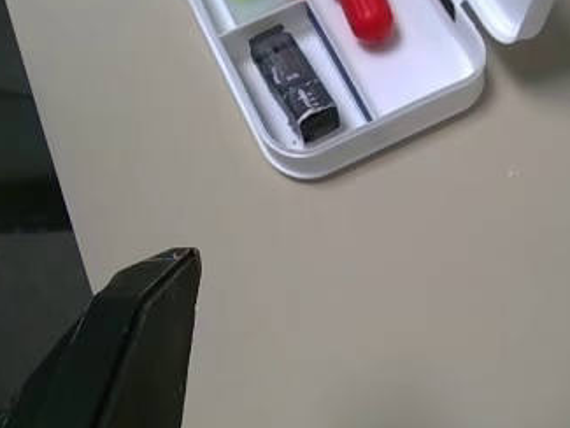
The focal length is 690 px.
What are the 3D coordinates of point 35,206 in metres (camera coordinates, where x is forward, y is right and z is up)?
(0.513, -0.178, 0.006)

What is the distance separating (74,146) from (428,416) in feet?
0.52

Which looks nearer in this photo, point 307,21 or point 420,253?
point 420,253

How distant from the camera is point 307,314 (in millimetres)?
226

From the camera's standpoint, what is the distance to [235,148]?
0.833ft

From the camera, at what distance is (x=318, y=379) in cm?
21.7

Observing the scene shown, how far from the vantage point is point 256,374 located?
0.724 ft

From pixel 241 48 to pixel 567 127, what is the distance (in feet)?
0.40

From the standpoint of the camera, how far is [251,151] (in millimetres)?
252

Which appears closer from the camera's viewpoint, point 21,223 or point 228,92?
point 228,92

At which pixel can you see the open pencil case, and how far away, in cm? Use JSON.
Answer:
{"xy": [400, 76], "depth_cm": 25.0}

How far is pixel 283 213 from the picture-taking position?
0.24 metres

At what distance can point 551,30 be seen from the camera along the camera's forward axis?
9.99 inches

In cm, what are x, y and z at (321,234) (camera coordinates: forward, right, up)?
(23.6, 1.3, -0.7)

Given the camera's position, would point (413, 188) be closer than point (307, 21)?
Yes

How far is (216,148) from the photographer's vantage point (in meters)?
0.26

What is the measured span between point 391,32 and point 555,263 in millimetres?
104

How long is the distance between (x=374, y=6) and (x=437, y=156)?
61mm
